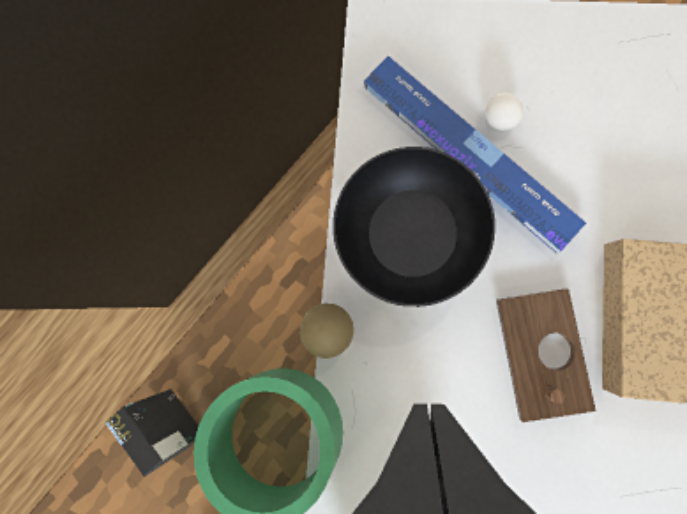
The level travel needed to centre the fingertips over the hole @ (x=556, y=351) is 103 millimetres.
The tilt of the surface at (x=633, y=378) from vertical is 89 deg.
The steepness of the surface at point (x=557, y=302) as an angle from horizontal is 0 deg.
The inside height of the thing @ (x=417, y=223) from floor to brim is 42 millimetres.
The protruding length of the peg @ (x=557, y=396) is 20 millimetres.
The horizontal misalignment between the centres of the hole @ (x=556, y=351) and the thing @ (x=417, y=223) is 137 millimetres.
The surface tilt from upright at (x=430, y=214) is 90 deg.
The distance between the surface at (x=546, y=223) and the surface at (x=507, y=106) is 93 millimetres.
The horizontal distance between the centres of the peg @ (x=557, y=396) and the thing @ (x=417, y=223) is 153 millimetres.
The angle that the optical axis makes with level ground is 81 deg.
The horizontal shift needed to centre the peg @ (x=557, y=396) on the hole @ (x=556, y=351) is 29 millimetres.
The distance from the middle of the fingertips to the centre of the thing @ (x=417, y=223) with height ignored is 87 millimetres.
